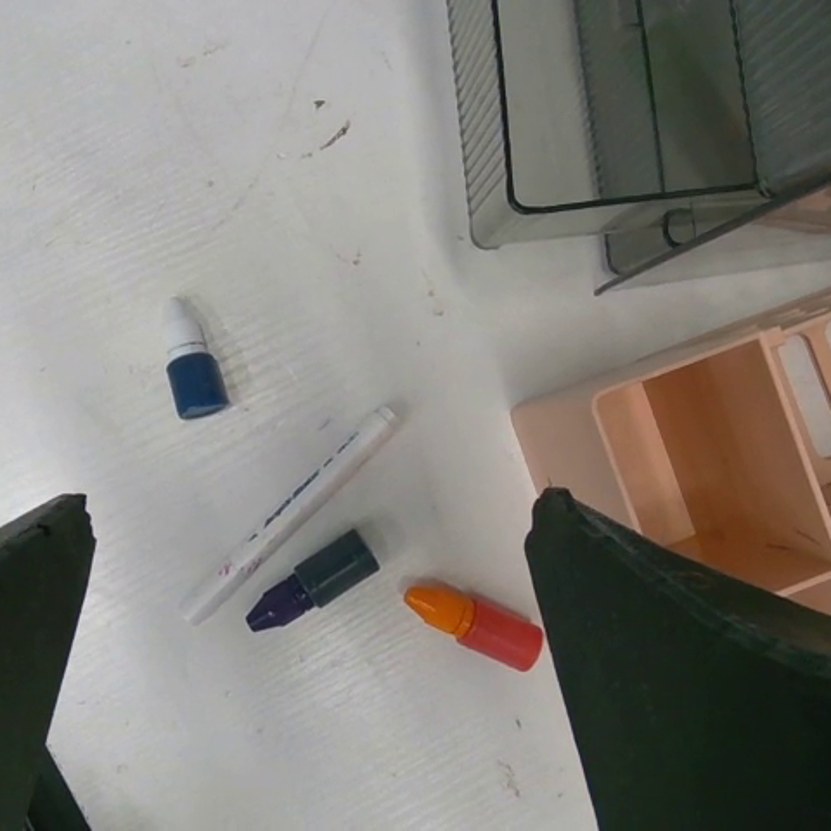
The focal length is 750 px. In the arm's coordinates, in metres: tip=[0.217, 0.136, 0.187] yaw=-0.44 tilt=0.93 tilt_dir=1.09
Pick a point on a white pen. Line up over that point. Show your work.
White pen: at (338, 468)
Going straight down, the gripper lands at: (296, 484)
Error right in the picture ≈ 0.018 m
Error up in the picture ≈ 0.006 m
Picture right, in the arm's axes = (cos(yaw), sin(yaw)) = (cos(-0.44), sin(-0.44)) = (0.905, -0.426)
Picture up, in the arm's axes = (-sin(yaw), cos(yaw)) = (0.426, 0.905)
Move = error right × picture right + error up × picture up = 0.018 × (0.905, -0.426) + 0.006 × (0.426, 0.905) = (0.019, -0.002) m
Goal = tip + move = (0.217, 0.136) + (0.019, -0.002) = (0.236, 0.134) m
Length of the move = √(0.019² + (-0.002)²) = 0.019 m
Lined up before the move (within 0.02 m)? 0.019 < 0.02, so yes
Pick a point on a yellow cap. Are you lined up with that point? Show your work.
Yellow cap: at (445, 606)
Going straight down, the gripper lands at: (296, 484)
Error right in the picture ≈ 0.061 m
Error up in the picture ≈ -0.051 m
Picture right, in the arm's axes = (cos(yaw), sin(yaw)) = (cos(-0.44), sin(-0.44)) = (0.905, -0.426)
Picture up, in the arm's axes = (-sin(yaw), cos(yaw)) = (0.426, 0.905)
Move = error right × picture right + error up × picture up = 0.061 × (0.905, -0.426) + (-0.051) × (0.426, 0.905) = (0.033, -0.072) m
Goal = tip + move = (0.217, 0.136) + (0.033, -0.072) = (0.250, 0.064) m
Length of the move = √(0.033² + (-0.072)²) = 0.079 m
Lined up (within 0.02 m)? 0.079 ≥ 0.02, so no
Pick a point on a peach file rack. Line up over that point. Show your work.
Peach file rack: at (792, 445)
Going straight down, the gripper lands at: (296, 484)
Error right in the picture ≈ 0.164 m
Error up in the picture ≈ 0.014 m
Picture right, in the arm's axes = (cos(yaw), sin(yaw)) = (cos(-0.44), sin(-0.44)) = (0.905, -0.426)
Picture up, in the arm's axes = (-sin(yaw), cos(yaw)) = (0.426, 0.905)
Move = error right × picture right + error up × picture up = 0.164 × (0.905, -0.426) + 0.014 × (0.426, 0.905) = (0.154, -0.057) m
Goal = tip + move = (0.217, 0.136) + (0.154, -0.057) = (0.371, 0.079) m
Length of the move = √(0.154² + (-0.057)²) = 0.164 m
Lined up before the move (within 0.02 m)? 0.164 ≥ 0.02, so no
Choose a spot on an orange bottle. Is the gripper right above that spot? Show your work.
Orange bottle: at (490, 631)
Going straight down, the gripper lands at: (296, 484)
Error right in the picture ≈ 0.080 m
Error up in the picture ≈ -0.061 m
Picture right, in the arm's axes = (cos(yaw), sin(yaw)) = (cos(-0.44), sin(-0.44)) = (0.905, -0.426)
Picture up, in the arm's axes = (-sin(yaw), cos(yaw)) = (0.426, 0.905)
Move = error right × picture right + error up × picture up = 0.080 × (0.905, -0.426) + (-0.061) × (0.426, 0.905) = (0.046, -0.089) m
Goal = tip + move = (0.217, 0.136) + (0.046, -0.089) = (0.263, 0.047) m
Length of the move = √(0.046² + (-0.089)²) = 0.100 m
Lined up (within 0.02 m)? 0.100 ≥ 0.02, so no
